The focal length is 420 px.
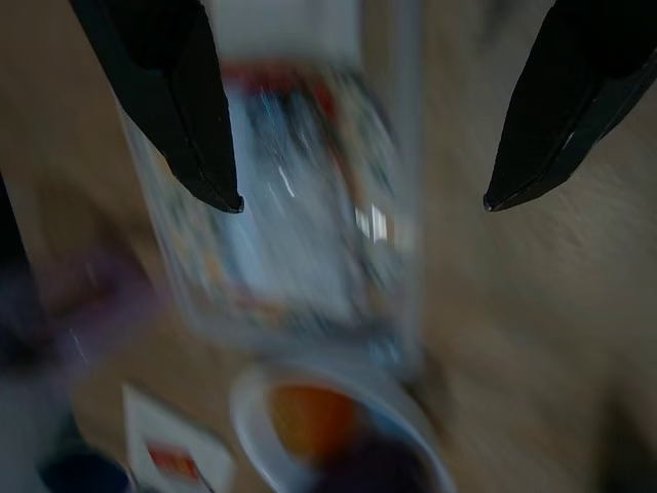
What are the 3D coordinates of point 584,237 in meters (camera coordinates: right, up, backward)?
(0.120, 0.002, -0.195)

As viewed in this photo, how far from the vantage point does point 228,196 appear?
0.103 meters

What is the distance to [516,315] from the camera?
22.6 centimetres

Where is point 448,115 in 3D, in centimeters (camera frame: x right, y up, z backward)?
(5.3, 5.6, -18.3)

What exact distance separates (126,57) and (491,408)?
10.69 inches

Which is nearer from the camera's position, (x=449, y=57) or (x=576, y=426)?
(x=449, y=57)

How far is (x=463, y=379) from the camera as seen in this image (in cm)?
25.7

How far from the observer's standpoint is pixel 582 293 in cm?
20.7

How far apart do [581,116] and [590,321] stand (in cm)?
17.9

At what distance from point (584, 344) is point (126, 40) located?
0.796 ft

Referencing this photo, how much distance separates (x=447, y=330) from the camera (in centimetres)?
24.5

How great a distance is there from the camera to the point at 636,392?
0.217 metres

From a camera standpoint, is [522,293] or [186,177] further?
[522,293]

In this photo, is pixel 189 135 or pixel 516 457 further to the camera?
pixel 516 457

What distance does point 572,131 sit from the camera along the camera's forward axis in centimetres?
7.3

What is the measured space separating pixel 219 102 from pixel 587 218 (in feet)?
0.577

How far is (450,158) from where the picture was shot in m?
0.194

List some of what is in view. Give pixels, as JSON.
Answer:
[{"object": "clear plastic packet", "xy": [299, 205]}]
